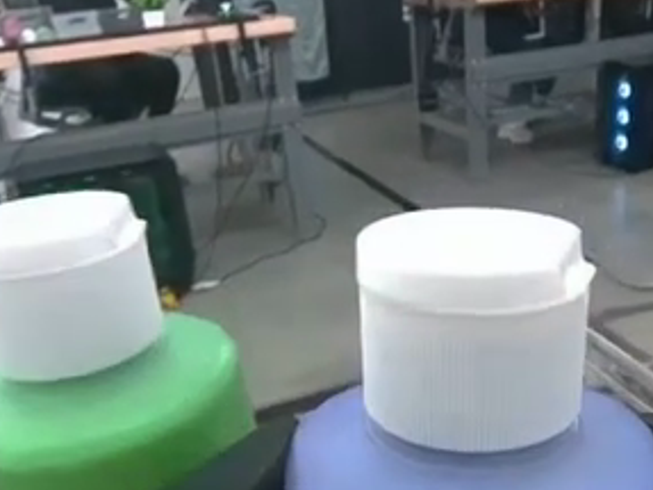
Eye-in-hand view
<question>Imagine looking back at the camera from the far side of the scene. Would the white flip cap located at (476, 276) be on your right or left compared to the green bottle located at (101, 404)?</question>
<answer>Left.</answer>
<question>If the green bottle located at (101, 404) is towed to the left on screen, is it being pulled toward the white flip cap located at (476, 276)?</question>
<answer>No.</answer>
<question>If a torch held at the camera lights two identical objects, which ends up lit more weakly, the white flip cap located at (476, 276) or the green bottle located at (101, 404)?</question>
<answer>The green bottle.</answer>
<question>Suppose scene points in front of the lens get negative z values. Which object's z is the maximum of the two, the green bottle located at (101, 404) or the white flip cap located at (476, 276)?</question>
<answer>The white flip cap.</answer>
